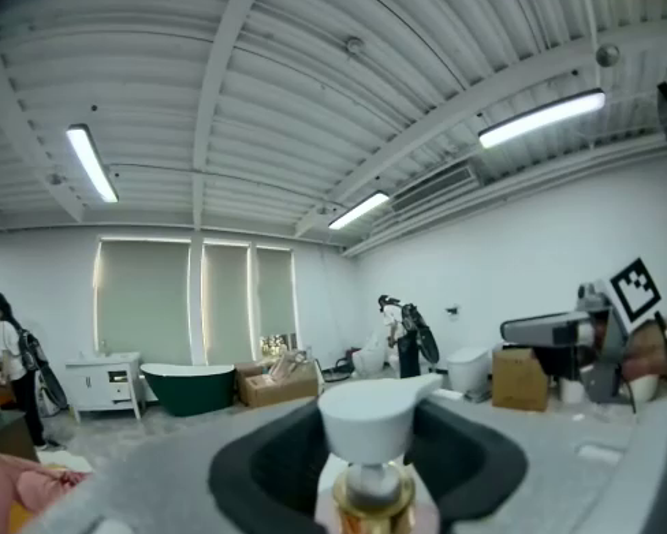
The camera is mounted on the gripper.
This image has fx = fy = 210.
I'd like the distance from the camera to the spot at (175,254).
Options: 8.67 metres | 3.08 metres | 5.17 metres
3.08 metres
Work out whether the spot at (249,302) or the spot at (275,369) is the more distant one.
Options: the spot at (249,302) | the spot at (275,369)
the spot at (249,302)
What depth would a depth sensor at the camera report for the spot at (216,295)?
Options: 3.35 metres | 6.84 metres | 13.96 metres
3.35 metres
